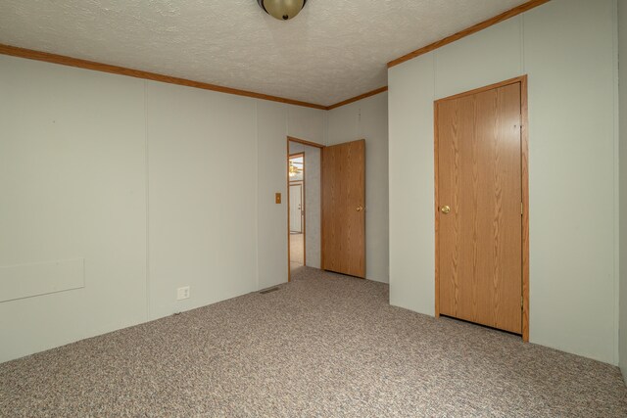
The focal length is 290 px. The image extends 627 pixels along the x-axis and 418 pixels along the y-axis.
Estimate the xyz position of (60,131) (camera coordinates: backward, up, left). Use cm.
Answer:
(-256, 67, 220)

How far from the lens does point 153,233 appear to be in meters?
3.06

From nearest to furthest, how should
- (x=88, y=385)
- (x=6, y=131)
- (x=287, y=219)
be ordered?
1. (x=88, y=385)
2. (x=6, y=131)
3. (x=287, y=219)

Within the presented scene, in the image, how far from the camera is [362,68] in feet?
10.6

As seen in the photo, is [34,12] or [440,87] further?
[440,87]

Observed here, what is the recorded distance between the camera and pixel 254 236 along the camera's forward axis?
3893mm

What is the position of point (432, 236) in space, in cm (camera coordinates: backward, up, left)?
(-288, -27, -116)

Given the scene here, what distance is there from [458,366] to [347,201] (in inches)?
110

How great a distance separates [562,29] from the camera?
83.9 inches

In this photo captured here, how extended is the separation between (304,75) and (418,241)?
2.22 metres

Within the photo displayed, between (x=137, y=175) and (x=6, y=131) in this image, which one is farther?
(x=137, y=175)

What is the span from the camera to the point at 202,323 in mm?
2891

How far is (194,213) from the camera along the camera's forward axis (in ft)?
11.0

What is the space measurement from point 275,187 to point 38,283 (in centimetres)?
260

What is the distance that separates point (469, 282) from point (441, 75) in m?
1.93

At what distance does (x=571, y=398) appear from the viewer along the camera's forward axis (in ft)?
5.56

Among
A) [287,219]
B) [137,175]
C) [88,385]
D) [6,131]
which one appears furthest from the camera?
[287,219]

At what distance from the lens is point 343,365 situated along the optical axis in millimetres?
2094

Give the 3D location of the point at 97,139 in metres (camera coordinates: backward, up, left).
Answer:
(-2.74, 0.65, 2.01)

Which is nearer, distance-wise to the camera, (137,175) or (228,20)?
(228,20)

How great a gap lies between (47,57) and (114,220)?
1.48 meters

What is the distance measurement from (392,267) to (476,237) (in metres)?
0.93

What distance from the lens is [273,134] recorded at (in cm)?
410
